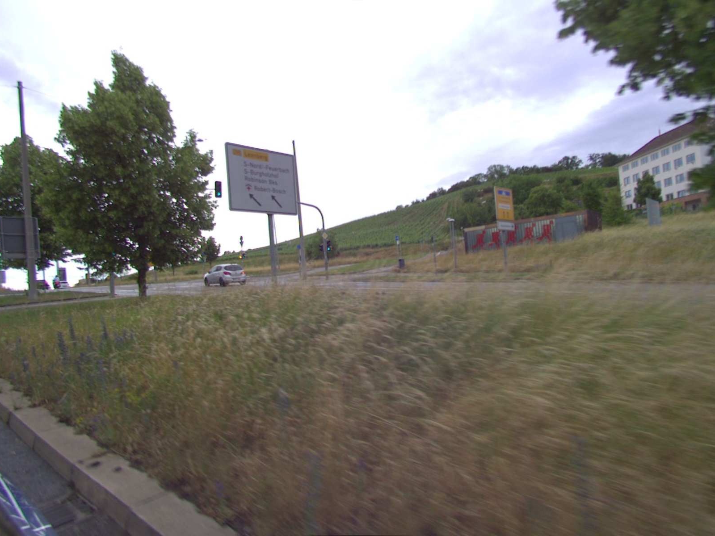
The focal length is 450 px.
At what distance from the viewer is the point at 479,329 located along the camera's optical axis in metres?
4.95

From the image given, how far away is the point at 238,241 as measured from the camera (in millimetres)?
50541

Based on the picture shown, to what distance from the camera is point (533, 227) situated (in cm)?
4261

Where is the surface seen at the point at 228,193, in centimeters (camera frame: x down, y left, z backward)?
(-192, 341, -1178)

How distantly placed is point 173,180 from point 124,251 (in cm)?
276

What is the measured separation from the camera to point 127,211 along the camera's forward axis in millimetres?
14100

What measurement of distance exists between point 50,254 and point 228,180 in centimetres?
2210

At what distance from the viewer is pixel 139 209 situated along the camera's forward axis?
45.5 feet

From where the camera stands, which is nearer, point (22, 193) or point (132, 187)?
point (132, 187)

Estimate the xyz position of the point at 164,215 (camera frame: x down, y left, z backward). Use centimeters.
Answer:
(-168, 637, -1477)

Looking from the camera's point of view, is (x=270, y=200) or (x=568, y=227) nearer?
(x=270, y=200)

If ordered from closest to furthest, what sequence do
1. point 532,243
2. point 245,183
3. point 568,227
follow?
1. point 245,183
2. point 532,243
3. point 568,227

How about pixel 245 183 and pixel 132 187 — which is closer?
pixel 245 183

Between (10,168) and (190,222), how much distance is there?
713 inches

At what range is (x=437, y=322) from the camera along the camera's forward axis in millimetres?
5409

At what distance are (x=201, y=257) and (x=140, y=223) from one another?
2.49 metres

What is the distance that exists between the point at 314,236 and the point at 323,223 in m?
38.0

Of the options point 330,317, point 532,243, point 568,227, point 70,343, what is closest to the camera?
point 330,317

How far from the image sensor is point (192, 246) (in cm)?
1600

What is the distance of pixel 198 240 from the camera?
16353 millimetres

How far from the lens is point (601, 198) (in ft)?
177

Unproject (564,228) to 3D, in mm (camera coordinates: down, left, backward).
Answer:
(-3471, -18930, -40580)

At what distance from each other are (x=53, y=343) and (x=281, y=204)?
680cm
